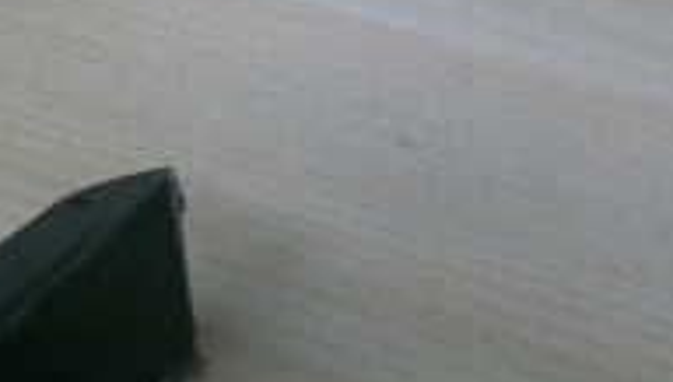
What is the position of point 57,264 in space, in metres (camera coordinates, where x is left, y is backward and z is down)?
(0.023, -0.072, 0.006)

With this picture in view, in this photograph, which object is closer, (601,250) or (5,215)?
(601,250)

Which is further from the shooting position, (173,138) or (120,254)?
(173,138)

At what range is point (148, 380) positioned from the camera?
0.086m

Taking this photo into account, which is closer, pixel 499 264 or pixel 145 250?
pixel 145 250

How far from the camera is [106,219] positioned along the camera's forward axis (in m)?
0.079

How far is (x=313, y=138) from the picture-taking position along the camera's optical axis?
0.425 ft

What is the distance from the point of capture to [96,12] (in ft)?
0.485

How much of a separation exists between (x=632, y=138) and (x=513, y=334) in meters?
0.038

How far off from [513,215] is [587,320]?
0.020 metres

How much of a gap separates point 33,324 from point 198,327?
0.171 feet

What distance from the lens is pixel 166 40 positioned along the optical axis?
0.468 feet

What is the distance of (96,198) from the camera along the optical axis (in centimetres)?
8.5

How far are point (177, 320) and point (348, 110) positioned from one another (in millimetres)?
53

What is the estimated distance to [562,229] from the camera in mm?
115

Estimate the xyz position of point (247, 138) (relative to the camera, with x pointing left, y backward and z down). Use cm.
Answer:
(1.4, -13.2, -0.9)

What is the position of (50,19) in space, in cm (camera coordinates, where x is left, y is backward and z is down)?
(5.1, -14.9, -3.1)

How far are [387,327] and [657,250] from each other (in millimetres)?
43

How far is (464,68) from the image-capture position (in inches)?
5.13

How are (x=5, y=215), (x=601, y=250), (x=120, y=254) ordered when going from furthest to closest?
(x=5, y=215), (x=601, y=250), (x=120, y=254)

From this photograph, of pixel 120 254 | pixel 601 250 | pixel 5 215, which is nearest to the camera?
pixel 120 254

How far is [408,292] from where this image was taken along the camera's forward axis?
4.57 inches

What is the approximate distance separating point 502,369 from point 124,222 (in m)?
0.058
